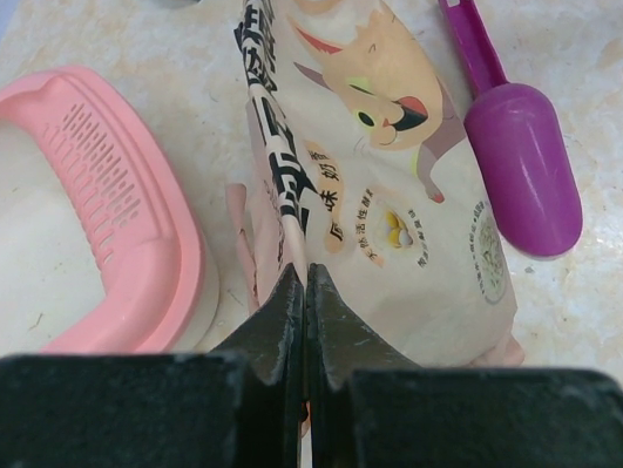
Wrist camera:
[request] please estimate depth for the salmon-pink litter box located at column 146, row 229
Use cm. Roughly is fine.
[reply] About 27 centimetres.
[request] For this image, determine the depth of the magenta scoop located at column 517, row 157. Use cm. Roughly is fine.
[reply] About 28 centimetres from the camera.
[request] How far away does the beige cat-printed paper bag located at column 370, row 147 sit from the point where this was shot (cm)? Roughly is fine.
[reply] It's roughly 20 centimetres from the lens.
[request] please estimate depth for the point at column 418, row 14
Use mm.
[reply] That's 378 millimetres.
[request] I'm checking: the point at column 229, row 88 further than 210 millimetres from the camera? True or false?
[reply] True
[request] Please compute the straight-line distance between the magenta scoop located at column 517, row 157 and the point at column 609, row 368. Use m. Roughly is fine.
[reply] ~0.13 metres
